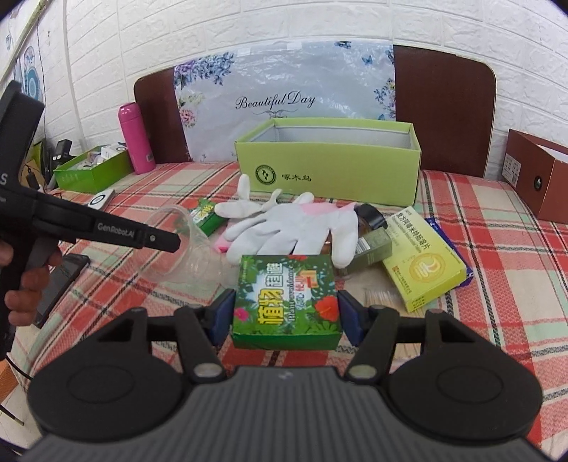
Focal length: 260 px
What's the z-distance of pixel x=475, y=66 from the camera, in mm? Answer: Close to 325 millimeters.
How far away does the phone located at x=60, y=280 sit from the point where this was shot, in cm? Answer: Looks like 27.8 centimeters.
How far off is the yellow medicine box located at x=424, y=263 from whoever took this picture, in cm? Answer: Roughly 22.5 centimeters.
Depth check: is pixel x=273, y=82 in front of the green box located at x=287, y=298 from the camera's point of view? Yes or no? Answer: No.
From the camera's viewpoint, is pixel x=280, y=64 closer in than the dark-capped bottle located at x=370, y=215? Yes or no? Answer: No.
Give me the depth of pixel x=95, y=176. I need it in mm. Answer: The camera is 532 millimeters from pixel x=95, y=176.
